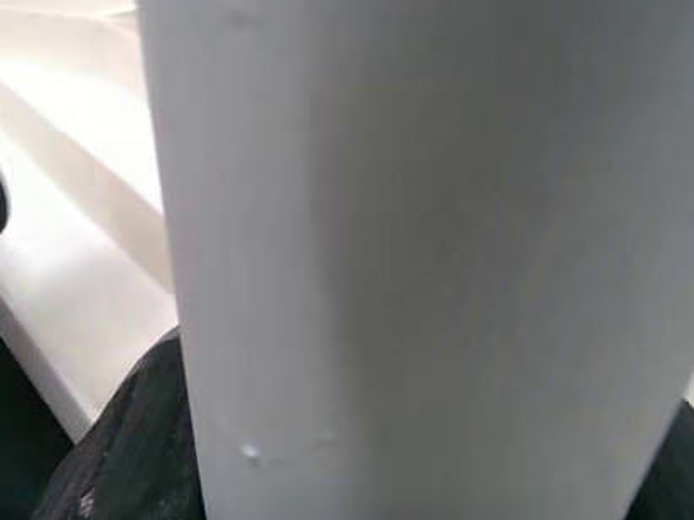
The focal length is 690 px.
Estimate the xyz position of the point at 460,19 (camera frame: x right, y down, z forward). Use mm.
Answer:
(7, -16, 44)

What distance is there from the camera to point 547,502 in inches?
2.12

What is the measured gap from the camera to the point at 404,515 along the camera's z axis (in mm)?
53

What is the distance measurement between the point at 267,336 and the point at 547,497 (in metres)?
0.03

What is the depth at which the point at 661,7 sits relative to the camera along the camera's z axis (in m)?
0.04

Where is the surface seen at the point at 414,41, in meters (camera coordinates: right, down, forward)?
(0.004, -0.014, 0.045)

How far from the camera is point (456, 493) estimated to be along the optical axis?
0.05 meters

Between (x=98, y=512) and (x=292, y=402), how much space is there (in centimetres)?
2.1

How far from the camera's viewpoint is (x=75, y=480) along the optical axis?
0.06m

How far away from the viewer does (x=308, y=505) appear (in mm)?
54

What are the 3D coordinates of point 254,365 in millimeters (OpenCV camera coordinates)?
(-7, 8, 52)

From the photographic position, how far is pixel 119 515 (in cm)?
5.6

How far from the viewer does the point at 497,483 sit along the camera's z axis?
0.05 m

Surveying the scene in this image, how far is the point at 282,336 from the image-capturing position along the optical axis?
5.1 cm
